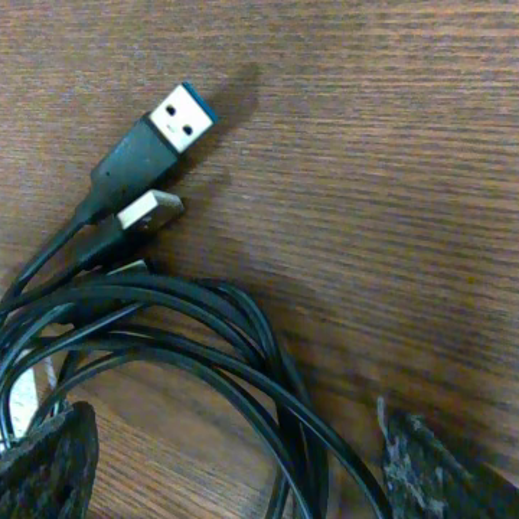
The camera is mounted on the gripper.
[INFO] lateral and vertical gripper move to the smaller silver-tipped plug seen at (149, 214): left 25 millimeters, up 32 millimeters
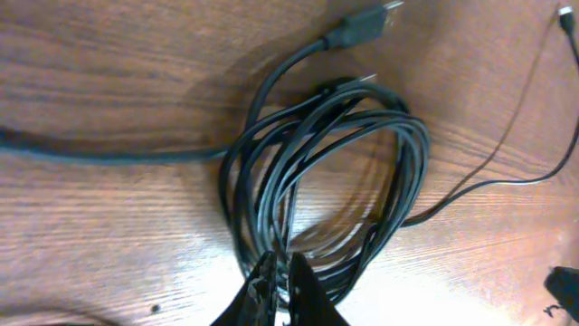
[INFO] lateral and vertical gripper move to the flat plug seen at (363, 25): right 35 millimeters, up 70 millimeters
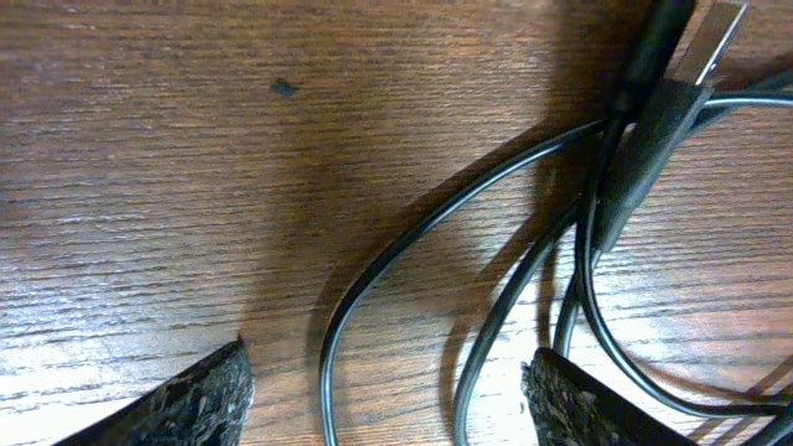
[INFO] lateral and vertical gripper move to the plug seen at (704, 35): right 55 millimeters, up 71 millimeters
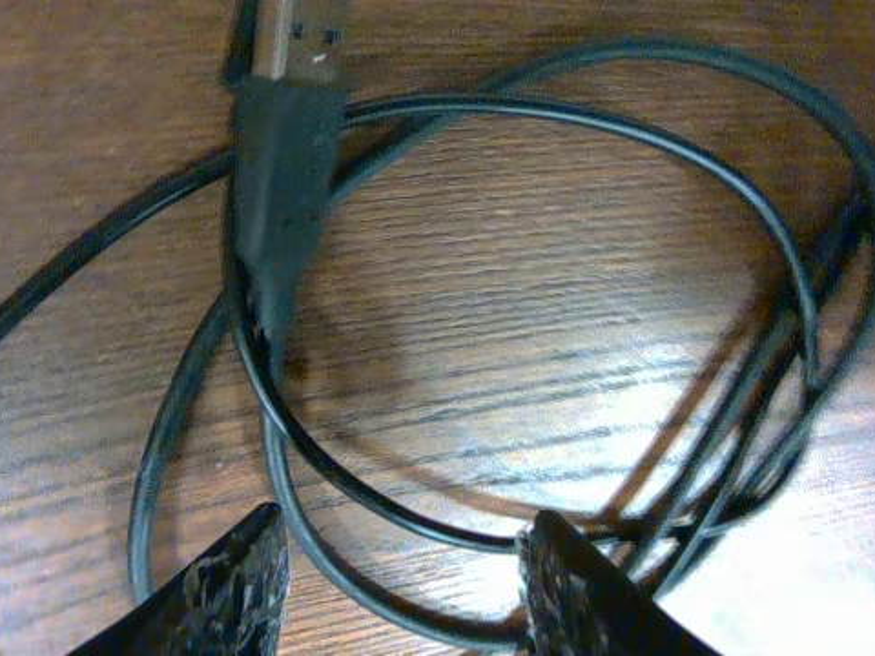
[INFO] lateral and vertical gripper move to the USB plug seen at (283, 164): left 18 millimeters, up 56 millimeters
